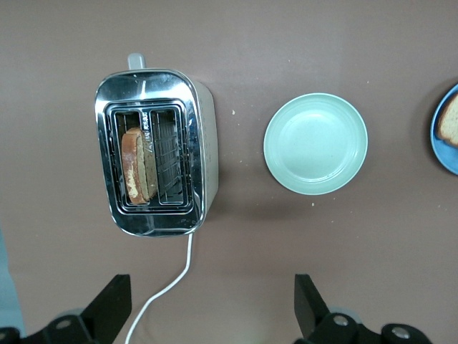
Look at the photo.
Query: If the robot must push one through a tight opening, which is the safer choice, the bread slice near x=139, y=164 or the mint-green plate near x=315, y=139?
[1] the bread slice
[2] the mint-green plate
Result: [1] the bread slice
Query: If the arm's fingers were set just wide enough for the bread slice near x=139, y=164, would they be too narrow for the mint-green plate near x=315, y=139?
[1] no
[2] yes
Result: [2] yes
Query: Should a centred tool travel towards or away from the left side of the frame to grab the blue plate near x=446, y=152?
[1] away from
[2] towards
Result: [1] away from
